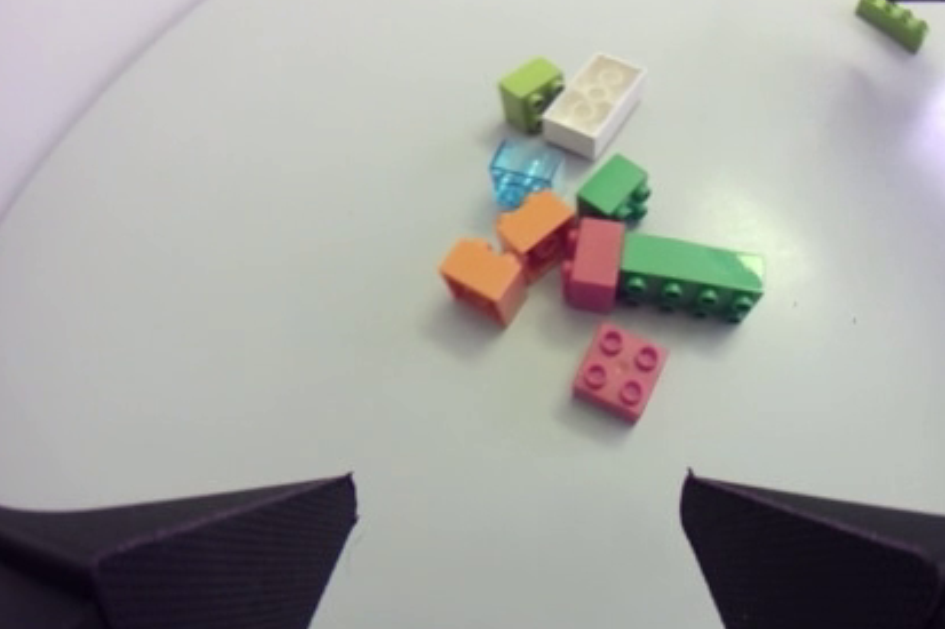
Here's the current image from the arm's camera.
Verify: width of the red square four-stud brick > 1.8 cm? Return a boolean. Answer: True
